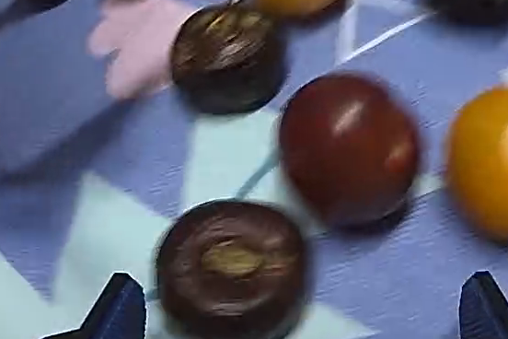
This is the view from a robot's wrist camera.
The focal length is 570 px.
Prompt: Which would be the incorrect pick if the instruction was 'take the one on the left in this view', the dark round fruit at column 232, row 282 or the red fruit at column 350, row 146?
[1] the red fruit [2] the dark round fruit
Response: [1] the red fruit

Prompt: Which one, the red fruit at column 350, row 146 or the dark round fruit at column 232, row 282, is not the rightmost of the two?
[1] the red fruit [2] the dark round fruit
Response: [2] the dark round fruit

